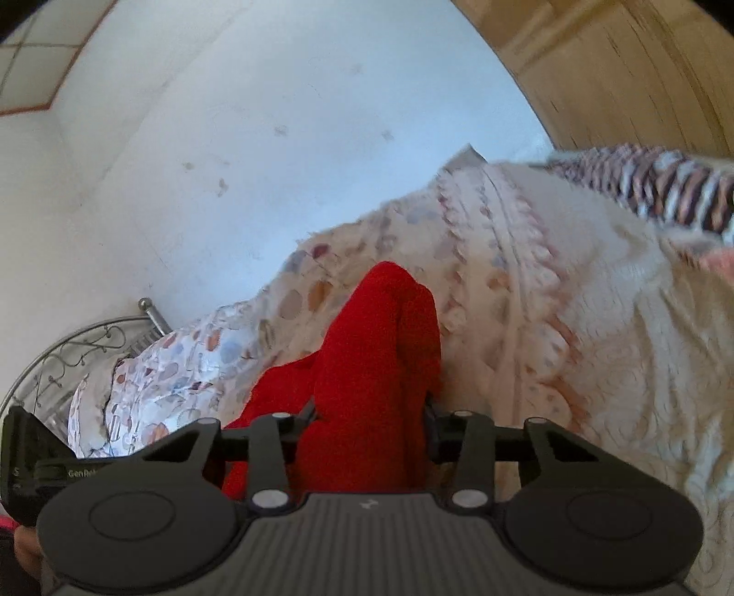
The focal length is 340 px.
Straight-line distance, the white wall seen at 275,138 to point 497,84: 99.3 cm.
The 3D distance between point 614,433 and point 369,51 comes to 154.8 cm.
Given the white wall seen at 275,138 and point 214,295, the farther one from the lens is point 214,295.
